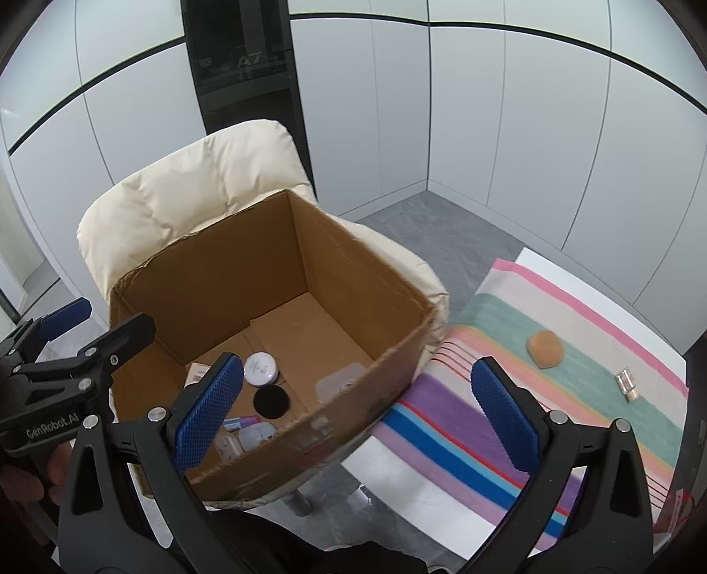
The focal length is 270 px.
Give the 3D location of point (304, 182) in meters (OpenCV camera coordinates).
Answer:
(-0.104, -0.220, 0.541)

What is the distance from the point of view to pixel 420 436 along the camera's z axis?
0.294m

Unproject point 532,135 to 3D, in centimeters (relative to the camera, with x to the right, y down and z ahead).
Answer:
(76.7, -64.0, 85.3)

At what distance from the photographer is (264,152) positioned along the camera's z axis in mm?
489

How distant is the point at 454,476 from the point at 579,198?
1.163m

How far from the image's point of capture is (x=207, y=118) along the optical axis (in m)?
0.695

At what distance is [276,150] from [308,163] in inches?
23.58

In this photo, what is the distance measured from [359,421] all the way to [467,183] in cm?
139.0

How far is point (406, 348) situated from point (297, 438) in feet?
0.376

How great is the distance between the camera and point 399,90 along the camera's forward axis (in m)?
1.043

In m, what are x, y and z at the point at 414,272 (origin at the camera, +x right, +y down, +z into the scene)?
(0.090, -0.022, 0.399)

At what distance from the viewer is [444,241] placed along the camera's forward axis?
124.8cm

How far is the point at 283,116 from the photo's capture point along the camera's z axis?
0.853m

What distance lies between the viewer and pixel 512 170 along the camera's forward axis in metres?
1.039

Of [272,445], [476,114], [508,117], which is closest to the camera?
[272,445]

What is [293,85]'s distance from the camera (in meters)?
0.791

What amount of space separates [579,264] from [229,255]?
4.460 feet

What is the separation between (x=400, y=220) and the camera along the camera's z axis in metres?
1.388

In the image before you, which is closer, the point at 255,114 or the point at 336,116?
the point at 255,114

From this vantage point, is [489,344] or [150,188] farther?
[150,188]

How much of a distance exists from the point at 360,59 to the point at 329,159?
48.1 centimetres

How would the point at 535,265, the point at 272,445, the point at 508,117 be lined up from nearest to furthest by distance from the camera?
the point at 272,445
the point at 535,265
the point at 508,117

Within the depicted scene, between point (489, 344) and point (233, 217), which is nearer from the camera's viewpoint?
point (233, 217)
